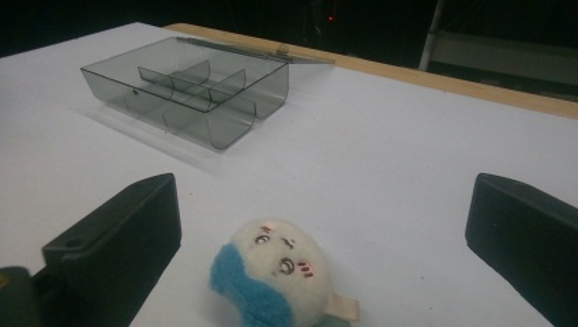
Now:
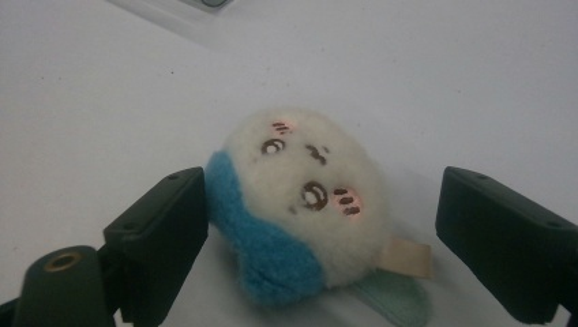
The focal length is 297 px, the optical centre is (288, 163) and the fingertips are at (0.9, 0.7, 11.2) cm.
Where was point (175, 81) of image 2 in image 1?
[192, 199]
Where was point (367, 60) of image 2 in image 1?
[324, 185]
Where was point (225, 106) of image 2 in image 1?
[227, 217]
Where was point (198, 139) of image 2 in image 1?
[208, 240]
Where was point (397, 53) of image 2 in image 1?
[344, 180]
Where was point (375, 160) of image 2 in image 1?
[323, 247]
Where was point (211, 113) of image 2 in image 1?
[218, 222]
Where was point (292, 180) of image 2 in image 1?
[274, 257]
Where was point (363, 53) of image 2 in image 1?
[321, 180]
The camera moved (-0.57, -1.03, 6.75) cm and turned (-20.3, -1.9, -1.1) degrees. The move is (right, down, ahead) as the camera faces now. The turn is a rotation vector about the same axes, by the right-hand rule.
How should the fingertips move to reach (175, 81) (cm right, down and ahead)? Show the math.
Same point in image 1: (192, 199)
Lens distortion: small
Corrected for the turn = (192, 199) rotated by (20.3, 1.9, 1.1) degrees = (201, 91)
Parallax in x = 201 - 175 = 26 px
Pixels from centre = 201 - 288 = -87 px
Depth = (focal length * move right - pixels from centre * move ahead) / parallax = (297 * (-0.57) - (-87) * 6.75) / 26 = (-169.29 - (-587.25)) / 26 = 417.96 / 26 = 16.1 cm
Right of the camera = (x - centre x) * depth / focal length = (175 - 288) * 16.1 / 297 = -6.1 cm
Down from the camera = (y - centre y) * depth / focal length = (81 - 163) * 16.1 / 297 = -4.4 cm
Offset = (right, down, depth) - fingertips = (-6.1, -4.4, 16.1) - (0.9, 0.7, 11.2) = (-7.0, -5.1, 4.9) cm
Between the fingers? no
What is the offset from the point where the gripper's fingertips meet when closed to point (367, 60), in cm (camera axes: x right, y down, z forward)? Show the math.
Same point in image 1: (324, 185)
Lens distortion: small
Corrected for the turn = (324, 185) rotated by (20.3, 1.9, 1.1) degrees = (336, 78)
Parallax in x = 336 - 367 = -31 px
Pixels from centre = 336 - 288 = 48 px
Depth = (focal length * move right - pixels from centre * move ahead) / parallax = (297 * (-0.57) - 48 * 6.75) / (-31) = (-169.29 - 324) / (-31) = -493.29 / (-31) = 15.9 cm
Right of the camera = (x - centre x) * depth / focal length = (367 - 288) * 15.9 / 297 = 4.2 cm
Down from the camera = (y - centre y) * depth / focal length = (60 - 163) * 15.9 / 297 = -5.5 cm
Offset = (right, down, depth) - fingertips = (4.2, -5.5, 15.9) - (0.9, 0.7, 11.2) = (3.3, -6.2, 4.7) cm
Between the fingers? no
